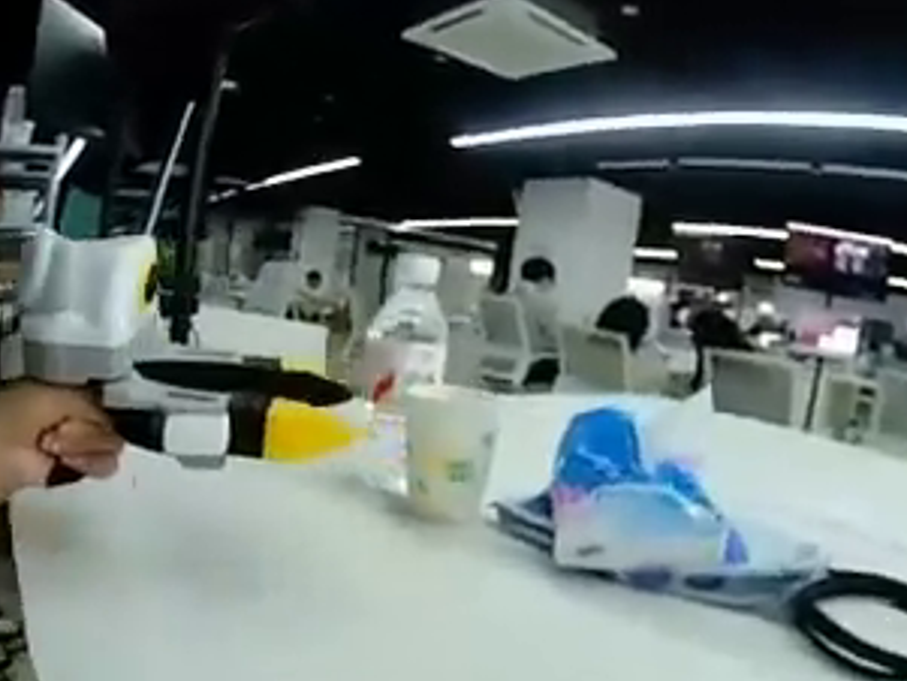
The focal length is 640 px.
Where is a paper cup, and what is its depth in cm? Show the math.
Location: (447, 420)
Opposite edges: (448, 387), (448, 519)
Size in pixels = 519 - 387 = 132 px
Real size ≈ 9.1 cm
Depth = focal length * real size / size in pixels = 640 * 9.1 / 132 = 44.1 cm
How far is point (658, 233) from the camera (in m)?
5.138
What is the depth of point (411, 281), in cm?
48.2
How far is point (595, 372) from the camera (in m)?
3.023
